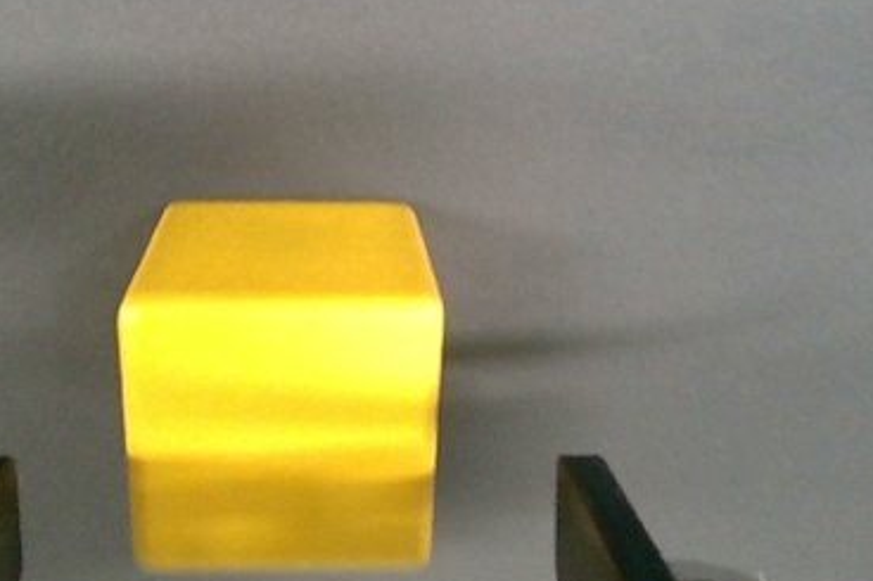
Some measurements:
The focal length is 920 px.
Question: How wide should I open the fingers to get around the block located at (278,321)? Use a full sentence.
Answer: The estimated width of the block located at (278,321) is 5 cm.

